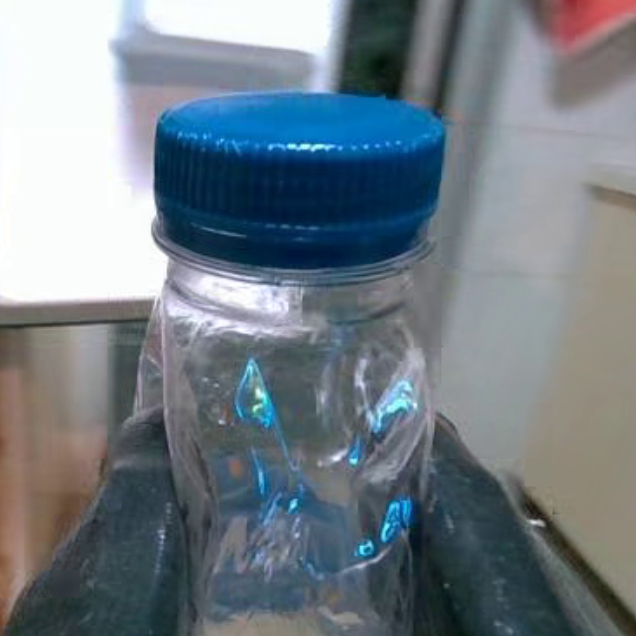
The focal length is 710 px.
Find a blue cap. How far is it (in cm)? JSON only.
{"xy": [299, 157], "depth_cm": 6.2}
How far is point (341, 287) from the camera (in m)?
0.068
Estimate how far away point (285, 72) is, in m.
0.647
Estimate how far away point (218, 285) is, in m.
0.071
